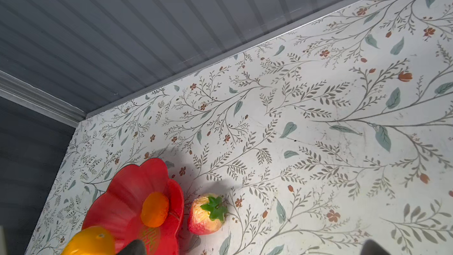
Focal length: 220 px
Suppose a camera move to centre the smaller orange at (154, 212) is too small. Which side of centre will the smaller orange at (154, 212) still be on, right or left?

Left

Suppose the smaller orange at (154, 212) moved straight down the image without any sideways drift. Would it end up in the right half of the frame?

No

